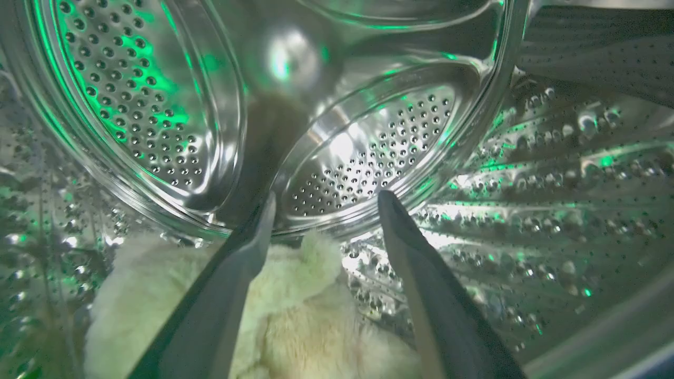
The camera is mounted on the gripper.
What depth would a depth sensor at the camera report for the spot at pixel (x=258, y=353)? -> 6.0 inches.
